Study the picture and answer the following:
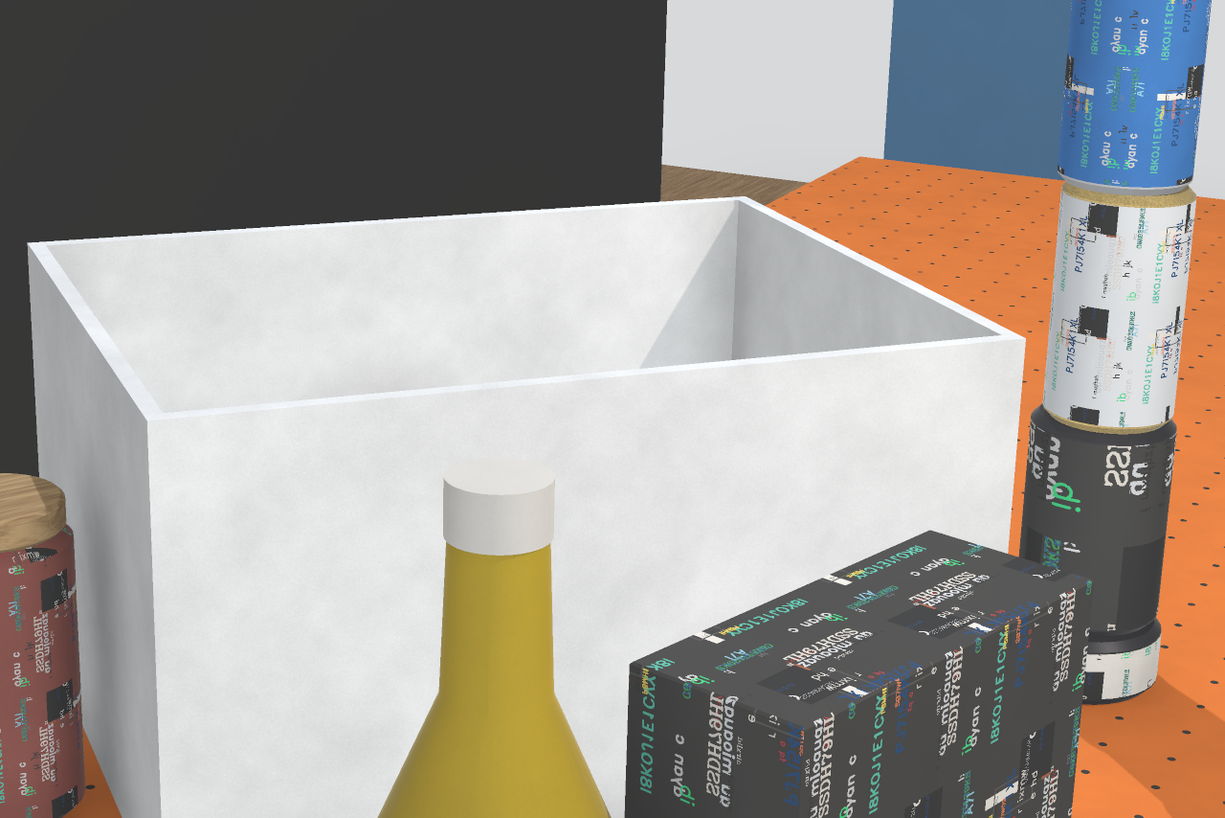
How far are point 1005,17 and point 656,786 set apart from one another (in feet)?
8.084

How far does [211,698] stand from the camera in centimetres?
96.9

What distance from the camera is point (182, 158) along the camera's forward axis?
5.932 ft

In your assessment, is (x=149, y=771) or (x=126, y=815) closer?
(x=149, y=771)

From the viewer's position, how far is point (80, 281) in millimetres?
1195

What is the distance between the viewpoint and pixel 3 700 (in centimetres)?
102.7

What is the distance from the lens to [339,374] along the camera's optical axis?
126.3 centimetres

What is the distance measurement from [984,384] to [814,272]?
0.195 meters

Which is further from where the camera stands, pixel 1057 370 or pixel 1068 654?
pixel 1057 370

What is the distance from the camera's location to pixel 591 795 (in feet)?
2.148

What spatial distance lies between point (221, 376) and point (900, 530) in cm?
38.2

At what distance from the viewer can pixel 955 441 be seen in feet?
3.515

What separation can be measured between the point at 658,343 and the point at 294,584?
0.410 meters

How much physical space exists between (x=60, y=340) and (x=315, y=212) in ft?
2.930

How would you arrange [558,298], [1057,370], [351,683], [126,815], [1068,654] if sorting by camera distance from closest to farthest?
1. [1068,654]
2. [351,683]
3. [126,815]
4. [1057,370]
5. [558,298]

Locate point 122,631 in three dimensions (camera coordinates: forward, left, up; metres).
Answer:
(1.026, 0.214, -0.097)

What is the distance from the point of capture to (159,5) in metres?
1.751

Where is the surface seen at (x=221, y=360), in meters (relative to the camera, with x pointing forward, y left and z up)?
(1.236, 0.205, 0.025)

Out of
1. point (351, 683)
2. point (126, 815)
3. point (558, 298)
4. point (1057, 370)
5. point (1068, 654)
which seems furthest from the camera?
point (558, 298)

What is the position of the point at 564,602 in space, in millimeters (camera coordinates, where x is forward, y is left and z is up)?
(1019, 21, -84)

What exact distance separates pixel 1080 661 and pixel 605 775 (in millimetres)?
344

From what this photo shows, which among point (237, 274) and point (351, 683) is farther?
point (237, 274)

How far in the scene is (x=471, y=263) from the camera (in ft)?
4.177
